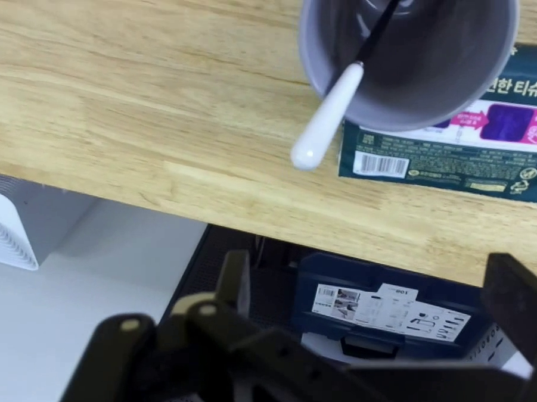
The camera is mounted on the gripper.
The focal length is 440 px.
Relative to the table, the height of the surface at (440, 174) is 27 mm.
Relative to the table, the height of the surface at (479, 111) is 31 mm.
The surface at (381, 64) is 72 mm above the table.
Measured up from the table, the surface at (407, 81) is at 90 mm.
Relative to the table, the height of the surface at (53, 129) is 0 mm.
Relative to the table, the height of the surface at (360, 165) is 28 mm.
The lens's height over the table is 310 mm.
